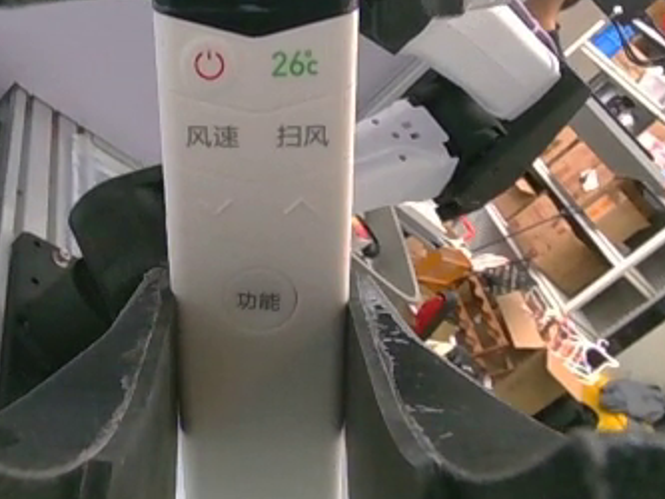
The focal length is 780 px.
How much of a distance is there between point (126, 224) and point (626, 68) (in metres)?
4.26

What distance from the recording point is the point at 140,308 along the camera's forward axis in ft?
0.39

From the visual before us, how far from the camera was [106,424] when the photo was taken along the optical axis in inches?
3.14

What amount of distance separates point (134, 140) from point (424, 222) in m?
0.79

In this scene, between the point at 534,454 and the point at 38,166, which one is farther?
the point at 38,166

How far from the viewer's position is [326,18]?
0.11 metres

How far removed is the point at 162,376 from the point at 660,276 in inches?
179.72

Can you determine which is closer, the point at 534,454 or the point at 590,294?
the point at 534,454

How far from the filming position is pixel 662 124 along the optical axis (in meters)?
4.20

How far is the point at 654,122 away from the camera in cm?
421.7

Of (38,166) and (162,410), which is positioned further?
(38,166)

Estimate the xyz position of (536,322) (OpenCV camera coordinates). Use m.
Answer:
(0.987, 0.345, 3.938)

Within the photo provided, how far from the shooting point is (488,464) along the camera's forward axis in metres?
0.07

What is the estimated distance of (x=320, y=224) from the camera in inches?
4.75

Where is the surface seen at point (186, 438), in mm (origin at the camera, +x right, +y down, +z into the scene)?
(-25, 32, 138)

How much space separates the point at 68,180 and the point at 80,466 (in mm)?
656

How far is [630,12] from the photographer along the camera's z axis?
3.046 feet

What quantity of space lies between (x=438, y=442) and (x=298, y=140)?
53 millimetres

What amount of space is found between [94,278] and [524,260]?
13.880 feet

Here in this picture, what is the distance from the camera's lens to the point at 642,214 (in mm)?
4301

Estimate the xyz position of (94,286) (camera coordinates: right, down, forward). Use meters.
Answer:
(-0.146, 0.022, 0.475)

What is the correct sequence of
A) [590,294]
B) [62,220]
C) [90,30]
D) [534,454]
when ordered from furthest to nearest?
1. [590,294]
2. [90,30]
3. [62,220]
4. [534,454]

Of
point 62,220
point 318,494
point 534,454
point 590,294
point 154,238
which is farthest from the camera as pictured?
point 590,294
